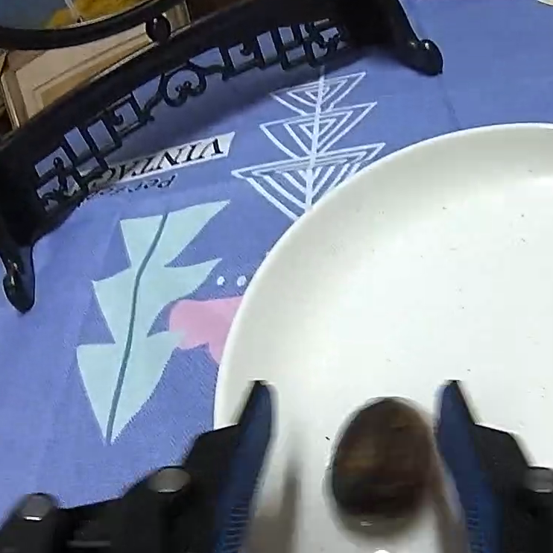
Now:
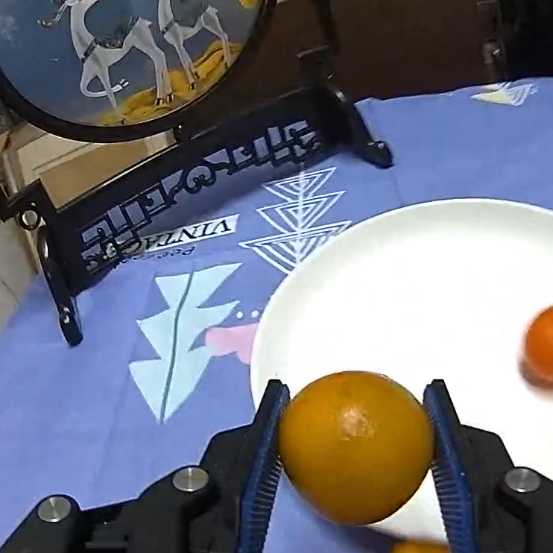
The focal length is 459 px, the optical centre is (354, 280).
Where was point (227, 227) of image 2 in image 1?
[219, 150]
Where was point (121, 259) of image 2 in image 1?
[85, 195]
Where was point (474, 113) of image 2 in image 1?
[539, 20]
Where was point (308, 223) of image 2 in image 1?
[325, 146]
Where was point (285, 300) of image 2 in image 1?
[280, 267]
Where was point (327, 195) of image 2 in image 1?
[353, 108]
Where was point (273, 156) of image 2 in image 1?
[283, 56]
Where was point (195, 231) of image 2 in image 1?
[179, 155]
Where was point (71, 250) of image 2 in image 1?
[26, 186]
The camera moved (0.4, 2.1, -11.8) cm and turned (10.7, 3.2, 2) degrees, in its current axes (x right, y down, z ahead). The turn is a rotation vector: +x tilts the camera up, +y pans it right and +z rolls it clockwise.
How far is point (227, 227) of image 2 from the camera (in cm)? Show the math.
Same point in image 1: (219, 150)
Lens distortion: too large to triangulate
Depth by eye ≈ 45.8 cm
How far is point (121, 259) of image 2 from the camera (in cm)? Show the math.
Same point in image 1: (85, 195)
Lens distortion: too large to triangulate
Depth by eye ≈ 44.4 cm
